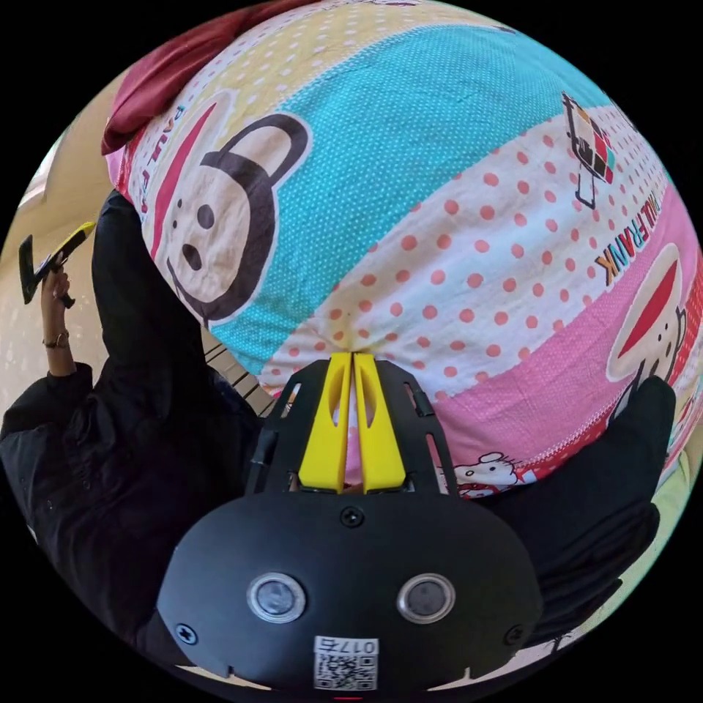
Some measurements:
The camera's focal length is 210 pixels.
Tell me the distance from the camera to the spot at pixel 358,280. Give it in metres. 0.107 metres.
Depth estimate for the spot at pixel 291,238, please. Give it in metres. 0.099 metres.
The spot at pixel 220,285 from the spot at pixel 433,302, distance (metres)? 0.143 metres.
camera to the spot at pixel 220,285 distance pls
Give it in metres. 0.127 metres.
